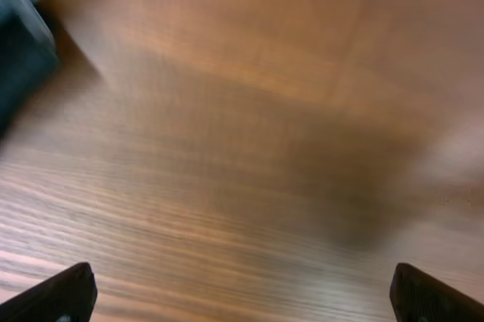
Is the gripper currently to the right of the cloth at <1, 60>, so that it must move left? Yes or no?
Yes.
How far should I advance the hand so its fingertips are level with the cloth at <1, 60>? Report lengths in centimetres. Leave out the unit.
13.6
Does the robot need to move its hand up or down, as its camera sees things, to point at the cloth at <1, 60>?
up
